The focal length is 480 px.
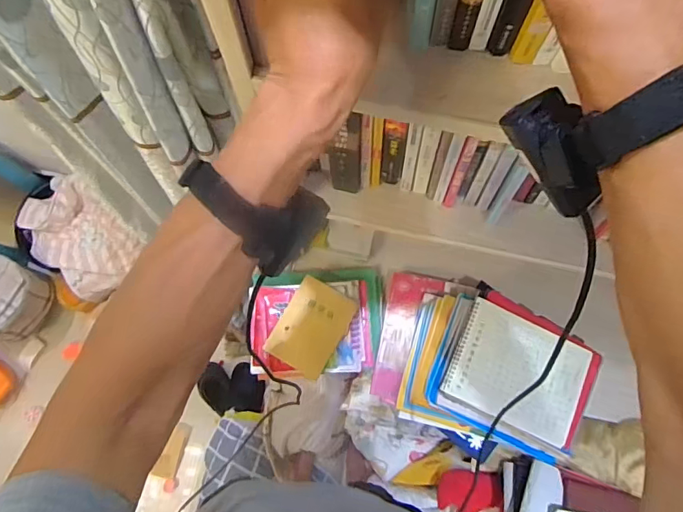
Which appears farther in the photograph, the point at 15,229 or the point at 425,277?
the point at 15,229

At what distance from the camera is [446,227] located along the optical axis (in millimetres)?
758

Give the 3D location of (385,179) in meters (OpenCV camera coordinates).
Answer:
(0.067, -0.117, 0.743)

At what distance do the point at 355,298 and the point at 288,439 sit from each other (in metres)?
0.546

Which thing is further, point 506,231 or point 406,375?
point 406,375

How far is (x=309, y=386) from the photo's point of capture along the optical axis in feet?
4.291

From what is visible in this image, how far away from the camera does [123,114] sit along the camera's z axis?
0.548 meters

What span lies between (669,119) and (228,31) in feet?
0.954

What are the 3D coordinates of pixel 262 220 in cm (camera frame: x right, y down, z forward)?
(-5.9, -2.6, 36.1)

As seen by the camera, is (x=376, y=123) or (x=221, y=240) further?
(x=376, y=123)

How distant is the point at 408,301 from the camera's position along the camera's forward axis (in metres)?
1.034

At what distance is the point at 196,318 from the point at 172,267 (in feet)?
0.117

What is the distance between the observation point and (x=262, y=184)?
310 mm

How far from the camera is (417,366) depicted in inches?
38.11

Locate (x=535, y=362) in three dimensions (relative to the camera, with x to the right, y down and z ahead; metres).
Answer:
(0.366, 0.200, 0.909)

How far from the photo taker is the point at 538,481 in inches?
37.52

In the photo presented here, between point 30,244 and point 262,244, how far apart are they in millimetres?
1886

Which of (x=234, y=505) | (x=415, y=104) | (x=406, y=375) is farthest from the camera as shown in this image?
(x=406, y=375)

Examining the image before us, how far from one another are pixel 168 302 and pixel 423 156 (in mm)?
422

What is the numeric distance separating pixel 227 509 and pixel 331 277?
58.0 cm

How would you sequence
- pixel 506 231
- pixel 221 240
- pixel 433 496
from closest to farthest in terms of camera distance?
pixel 221 240 < pixel 506 231 < pixel 433 496

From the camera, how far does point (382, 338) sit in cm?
102.5

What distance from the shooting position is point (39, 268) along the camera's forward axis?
1.875 meters
